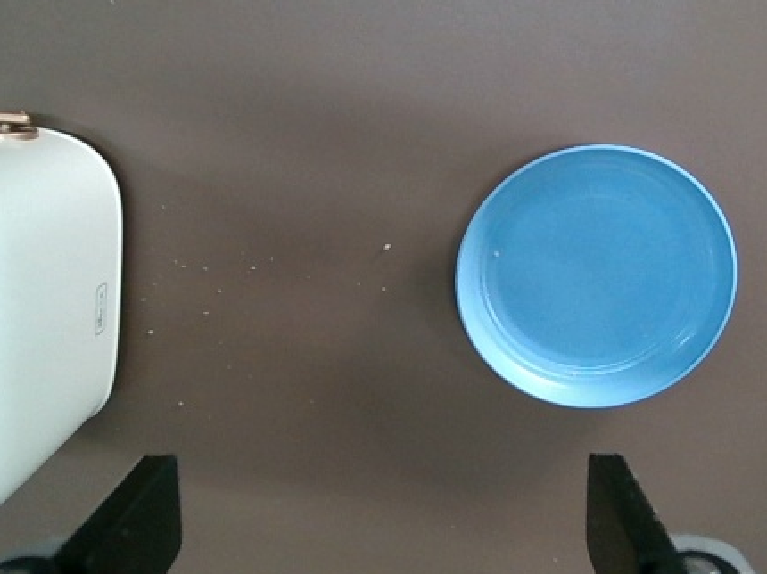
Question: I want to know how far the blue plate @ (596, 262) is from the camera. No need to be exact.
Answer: Around 51 centimeters.

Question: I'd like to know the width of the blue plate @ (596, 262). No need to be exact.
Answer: I'd put it at 20 centimeters.

